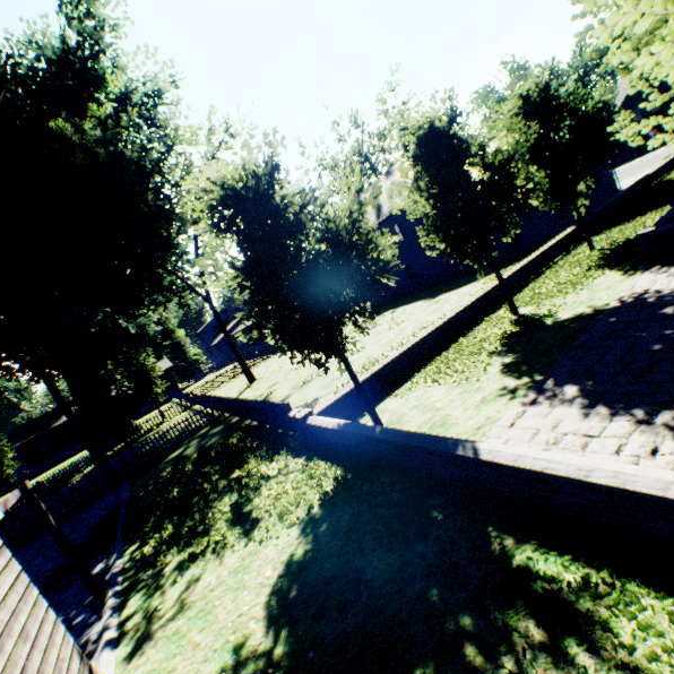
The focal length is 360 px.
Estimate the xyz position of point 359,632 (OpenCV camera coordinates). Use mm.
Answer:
(271, 3640, 4398)

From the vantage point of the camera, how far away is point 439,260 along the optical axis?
1167 inches

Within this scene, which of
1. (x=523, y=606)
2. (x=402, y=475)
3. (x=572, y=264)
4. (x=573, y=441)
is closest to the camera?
(x=523, y=606)

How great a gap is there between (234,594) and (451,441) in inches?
179

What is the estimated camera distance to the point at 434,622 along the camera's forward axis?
13.4 ft

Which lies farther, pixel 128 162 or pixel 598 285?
pixel 128 162

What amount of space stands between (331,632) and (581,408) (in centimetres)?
534

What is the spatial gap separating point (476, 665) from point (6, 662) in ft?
16.7

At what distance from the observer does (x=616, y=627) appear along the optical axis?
128 inches

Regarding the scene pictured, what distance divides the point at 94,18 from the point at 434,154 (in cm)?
3346

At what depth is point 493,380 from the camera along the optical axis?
29.5 ft

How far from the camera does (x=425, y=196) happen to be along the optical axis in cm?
1221

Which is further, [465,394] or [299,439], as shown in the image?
[299,439]

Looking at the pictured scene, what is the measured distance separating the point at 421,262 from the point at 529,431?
2631cm

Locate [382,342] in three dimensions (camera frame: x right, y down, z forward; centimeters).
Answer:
(247, 28, 1952)

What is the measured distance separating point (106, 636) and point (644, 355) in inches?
451

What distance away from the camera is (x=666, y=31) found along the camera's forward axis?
247cm

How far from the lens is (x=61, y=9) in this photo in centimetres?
2613

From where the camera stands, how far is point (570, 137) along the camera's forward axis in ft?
51.9

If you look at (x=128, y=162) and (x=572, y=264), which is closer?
(x=572, y=264)

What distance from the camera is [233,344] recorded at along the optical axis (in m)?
28.7

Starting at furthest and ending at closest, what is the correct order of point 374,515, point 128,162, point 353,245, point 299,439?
point 128,162 → point 299,439 → point 353,245 → point 374,515

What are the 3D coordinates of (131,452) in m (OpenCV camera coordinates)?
(-10.69, 6.04, 18.65)
